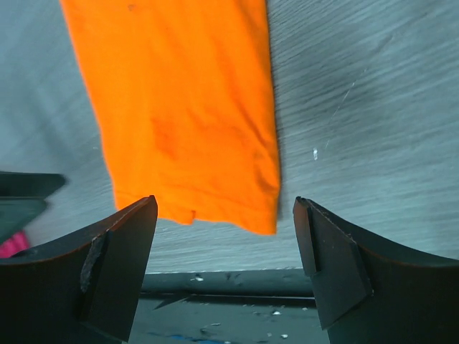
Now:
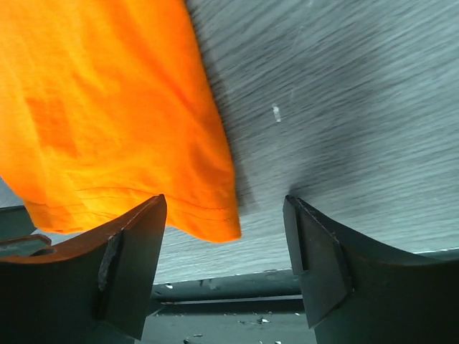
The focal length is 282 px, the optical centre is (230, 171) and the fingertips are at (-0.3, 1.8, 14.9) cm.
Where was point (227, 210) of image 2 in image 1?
[270, 213]
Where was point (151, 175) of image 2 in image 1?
[220, 182]
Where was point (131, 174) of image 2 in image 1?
[205, 179]
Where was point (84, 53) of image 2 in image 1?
[200, 97]
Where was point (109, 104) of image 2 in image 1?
[206, 130]
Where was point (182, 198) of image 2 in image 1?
[239, 201]
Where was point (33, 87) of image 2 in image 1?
[157, 111]
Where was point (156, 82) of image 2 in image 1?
[241, 121]
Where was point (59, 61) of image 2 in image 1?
[179, 99]
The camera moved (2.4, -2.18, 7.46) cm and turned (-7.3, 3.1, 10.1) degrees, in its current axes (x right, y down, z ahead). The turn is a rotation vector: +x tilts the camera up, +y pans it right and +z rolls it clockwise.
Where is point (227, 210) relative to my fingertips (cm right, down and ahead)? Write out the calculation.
In image 1: (270, 213)
Lens distortion: small
With the camera's turn undone = (270, 213) rotated by (7.3, -3.1, -10.1) degrees = (258, 171)
Shift in y = 171 - 210 = -39 px
Pixels from centre = 171 - 171 = 0 px
Depth = (focal length · move down - pixels from centre · move ahead) / shift = (282 · (-2.18) - 0 · 7.46) / (-39) = (-614.76 - 0) / (-39) = -614.76 / (-39) = 15.8 cm
Right of the camera = (x - centre x) · depth / focal length = (227 - 230) · 15.8 / 282 = -0.2 cm
Down from the camera = (y - centre y) · depth / focal length = (210 - 171) · 15.8 / 282 = 2.2 cm
From the fingertips = (right, down, depth) - fingertips = (-0.2, 2.2, 15.8) - (-0.3, 1.8, 14.9) = (0.1, 0.4, 0.9) cm
Is that point where the fingertips would close? yes
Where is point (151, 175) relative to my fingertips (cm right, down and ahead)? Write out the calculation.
In image 1: (220, 182)
Lens distortion: small
With the camera's turn undone = (220, 182) rotated by (7.3, -3.1, -10.1) degrees = (204, 149)
Shift in x = 204 - 151 = 53 px
Pixels from centre = 204 - 230 = -26 px
Depth = (focal length · move right - pixels from centre · move ahead) / shift = (282 · 2.4 - (-26) · 7.46) / 53 = (676.8 - (-193.96)) / 53 = 870.76 / 53 = 16.4 cm
Right of the camera = (x - centre x) · depth / focal length = (151 - 230) · 16.4 / 282 = -4.6 cm
Down from the camera = (y - centre y) · depth / focal length = (175 - 171) · 16.4 / 282 = 0.2 cm
From the fingertips = (right, down, depth) - fingertips = (-4.6, 0.2, 16.4) - (-0.3, 1.8, 14.9) = (-4.3, -1.6, 1.5) cm
Is that point where the fingertips would close? no
